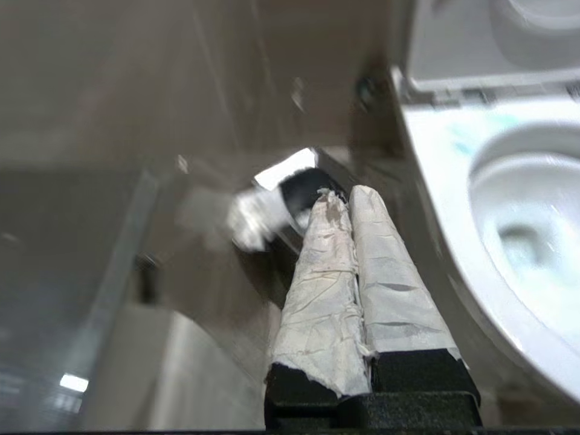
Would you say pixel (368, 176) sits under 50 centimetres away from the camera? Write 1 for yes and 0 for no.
0

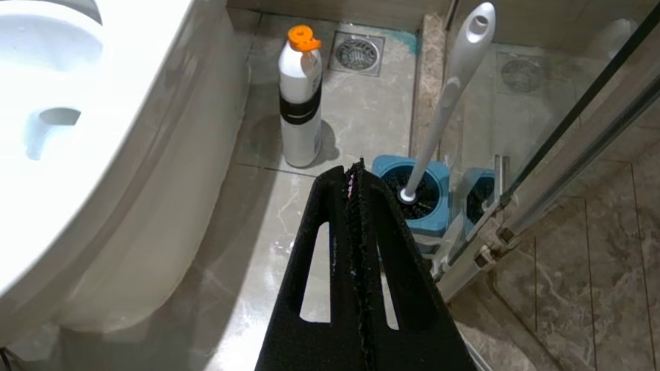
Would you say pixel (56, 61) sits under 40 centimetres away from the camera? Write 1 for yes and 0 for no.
0

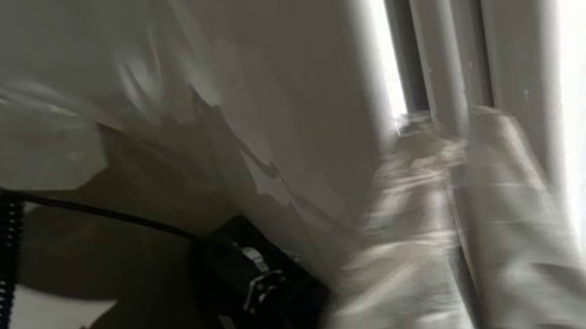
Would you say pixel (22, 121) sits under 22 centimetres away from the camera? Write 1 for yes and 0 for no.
0

